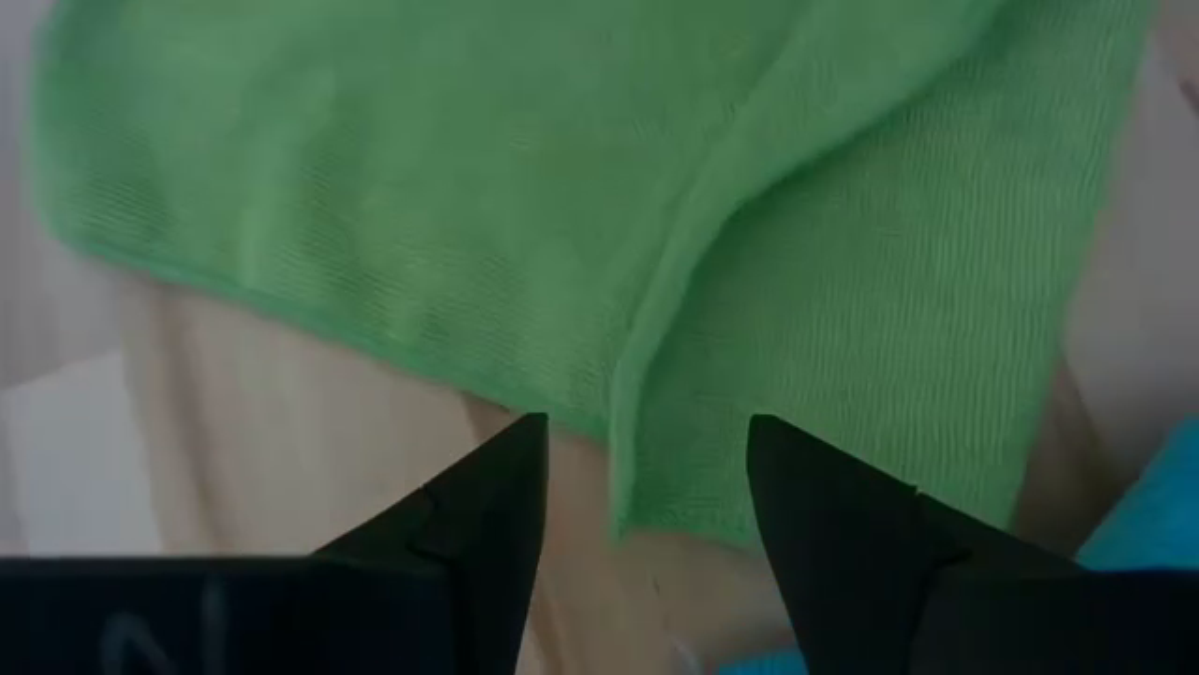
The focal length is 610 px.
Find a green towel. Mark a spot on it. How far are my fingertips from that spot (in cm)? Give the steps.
Where the fingertips would meet: pixel (661, 449), depth: about 11.0 cm
Green towel: pixel (671, 216), depth: about 15.0 cm
Ahead = object depth - fingertip depth = 15.0 - 11.0 = 4.0 cm
Right of the fingertips: about 0.6 cm
Down from the fingertips: about -5.0 cm
Distance = sqrt(ahead^2 + right^2 + down^2) = sqrt(4.0^2 + 0.6^2 + (-5.0)^2) = 6.4 cm
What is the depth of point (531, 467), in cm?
8.6
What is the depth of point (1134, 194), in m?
0.136
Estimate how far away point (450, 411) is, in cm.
15.3
